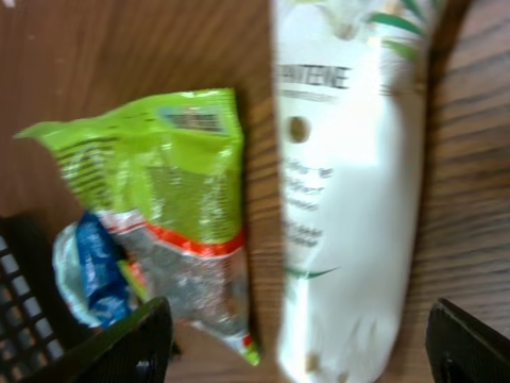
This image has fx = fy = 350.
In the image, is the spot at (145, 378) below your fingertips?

yes

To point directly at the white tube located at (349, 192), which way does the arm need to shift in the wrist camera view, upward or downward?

up

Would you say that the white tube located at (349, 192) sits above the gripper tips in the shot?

yes

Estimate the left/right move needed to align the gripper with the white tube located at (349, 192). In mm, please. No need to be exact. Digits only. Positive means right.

+17

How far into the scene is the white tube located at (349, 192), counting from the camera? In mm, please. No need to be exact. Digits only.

112

